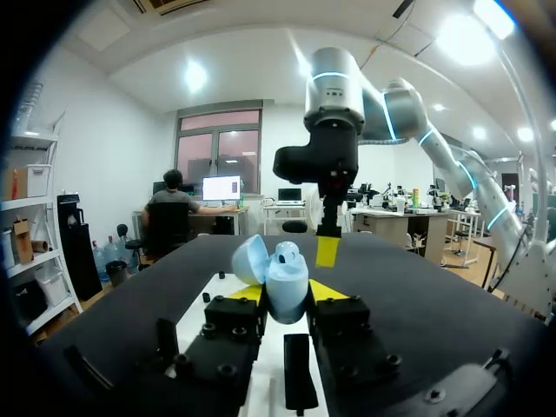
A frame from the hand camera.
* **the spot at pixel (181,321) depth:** 6.7 inches
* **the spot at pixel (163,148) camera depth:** 101.0 inches
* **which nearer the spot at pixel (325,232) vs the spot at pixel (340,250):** the spot at pixel (325,232)
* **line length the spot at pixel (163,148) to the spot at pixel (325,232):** 135.4 inches
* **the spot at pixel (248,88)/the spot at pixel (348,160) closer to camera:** the spot at pixel (348,160)
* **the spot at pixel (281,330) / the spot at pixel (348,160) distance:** 8.4 inches
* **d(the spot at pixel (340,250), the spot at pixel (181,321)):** 16.8 inches
